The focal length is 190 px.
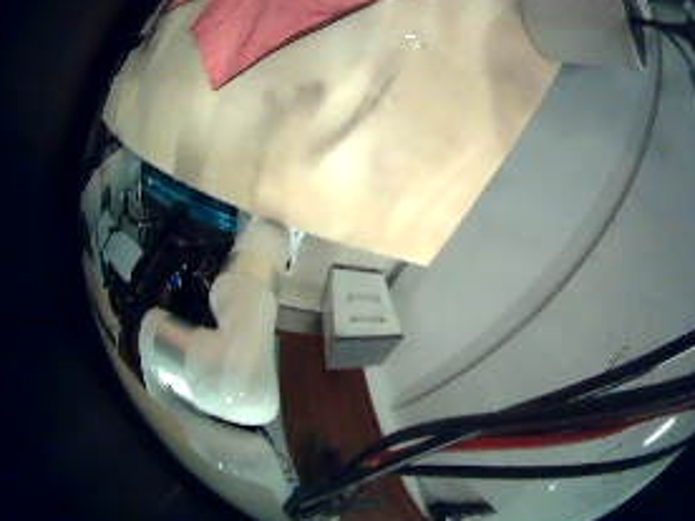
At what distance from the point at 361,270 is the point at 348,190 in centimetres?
108.8

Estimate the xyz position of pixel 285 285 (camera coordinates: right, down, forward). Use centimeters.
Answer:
(-47.8, 19.9, 153.2)

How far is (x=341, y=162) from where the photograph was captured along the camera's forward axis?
0.27 m

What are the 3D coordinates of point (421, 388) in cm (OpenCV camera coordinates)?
(35.1, 76.3, 95.9)

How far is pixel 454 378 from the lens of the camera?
75.9 cm

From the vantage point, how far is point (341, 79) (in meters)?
0.18

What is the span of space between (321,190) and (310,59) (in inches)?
7.57

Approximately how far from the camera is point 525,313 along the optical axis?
1.601 feet

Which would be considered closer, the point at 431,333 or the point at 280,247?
the point at 280,247

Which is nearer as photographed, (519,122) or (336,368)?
(519,122)

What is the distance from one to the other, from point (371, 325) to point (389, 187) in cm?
94.7

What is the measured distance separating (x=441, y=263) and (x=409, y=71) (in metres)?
0.92

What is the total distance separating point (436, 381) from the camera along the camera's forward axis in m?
0.86

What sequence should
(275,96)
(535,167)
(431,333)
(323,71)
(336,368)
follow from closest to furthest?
(323,71) → (275,96) → (535,167) → (431,333) → (336,368)

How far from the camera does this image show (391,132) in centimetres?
23.1

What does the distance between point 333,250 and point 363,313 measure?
0.44 meters

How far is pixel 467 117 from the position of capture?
200 mm

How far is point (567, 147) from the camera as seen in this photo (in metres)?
0.28

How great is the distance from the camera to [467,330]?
732 millimetres

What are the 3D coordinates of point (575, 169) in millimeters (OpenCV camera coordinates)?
(774, -283, 275)

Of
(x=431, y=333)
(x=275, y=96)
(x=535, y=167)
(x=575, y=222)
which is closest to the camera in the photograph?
(x=275, y=96)

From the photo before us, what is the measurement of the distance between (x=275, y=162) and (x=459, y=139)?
29.9 cm

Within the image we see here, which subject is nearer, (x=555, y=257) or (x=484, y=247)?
(x=555, y=257)
